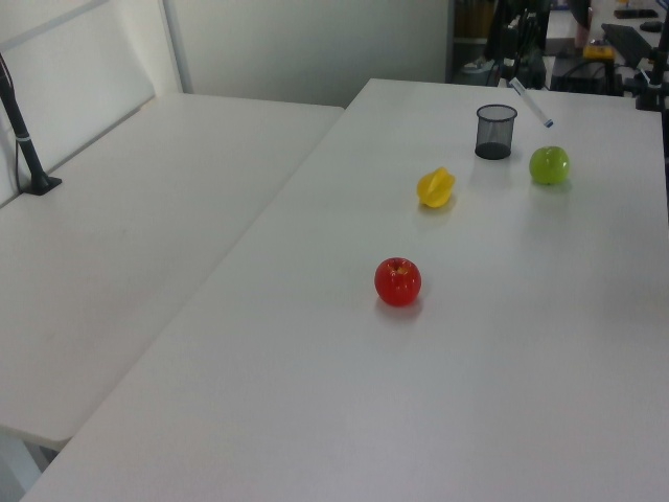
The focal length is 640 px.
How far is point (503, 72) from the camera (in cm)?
118.0
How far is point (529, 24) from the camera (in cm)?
113.0
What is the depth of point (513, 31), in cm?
110.6
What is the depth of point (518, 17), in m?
1.119
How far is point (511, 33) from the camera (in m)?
1.112
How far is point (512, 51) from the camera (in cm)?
113.7
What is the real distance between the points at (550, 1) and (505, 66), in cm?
12.9
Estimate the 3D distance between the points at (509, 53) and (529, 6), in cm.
8.3
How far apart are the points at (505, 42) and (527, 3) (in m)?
0.071
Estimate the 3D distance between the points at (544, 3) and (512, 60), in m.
0.106
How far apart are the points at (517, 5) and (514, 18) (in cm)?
2.1
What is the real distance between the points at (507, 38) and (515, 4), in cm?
5.7
